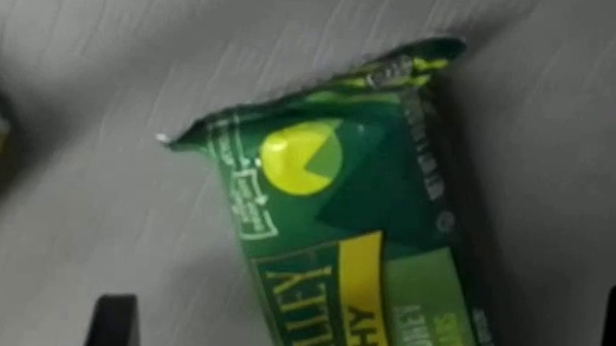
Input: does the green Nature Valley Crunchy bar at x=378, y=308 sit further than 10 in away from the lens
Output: no
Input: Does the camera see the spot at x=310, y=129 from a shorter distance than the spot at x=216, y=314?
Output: yes
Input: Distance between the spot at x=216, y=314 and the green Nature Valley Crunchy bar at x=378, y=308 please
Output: 1.7 in
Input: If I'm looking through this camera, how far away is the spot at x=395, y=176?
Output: 6.1 in
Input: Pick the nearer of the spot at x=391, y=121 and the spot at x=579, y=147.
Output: the spot at x=391, y=121
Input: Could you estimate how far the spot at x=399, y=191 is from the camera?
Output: 6.2 in
